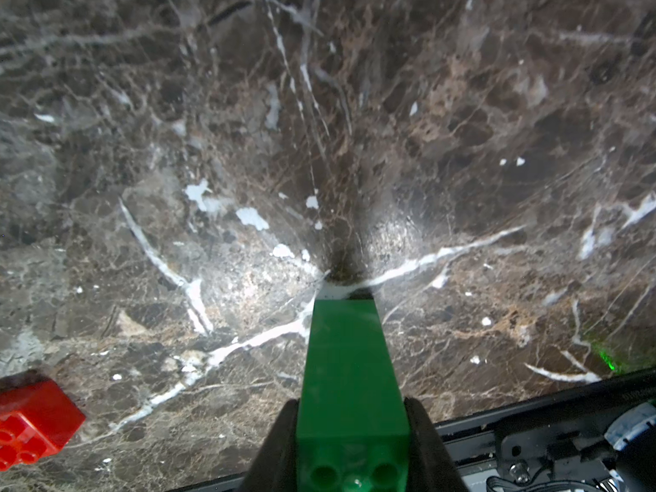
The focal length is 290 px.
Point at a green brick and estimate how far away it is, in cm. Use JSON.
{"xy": [352, 418], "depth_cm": 7.8}
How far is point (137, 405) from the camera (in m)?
0.167
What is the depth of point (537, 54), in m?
0.112
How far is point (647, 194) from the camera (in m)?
0.138
